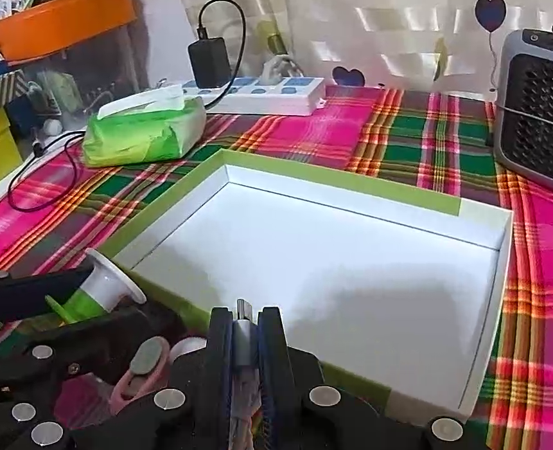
In camera coordinates, the spot at pixel (58, 185) has a depth of 41.0 centimetres.
In this image, the depth of the spot at pixel (426, 231) is roughly 27.3 centimetres.
From the lens, the spot at pixel (370, 284) is about 24.5 centimetres away.
The spot at pixel (151, 425) appears at a camera distance of 7.1 centimetres.
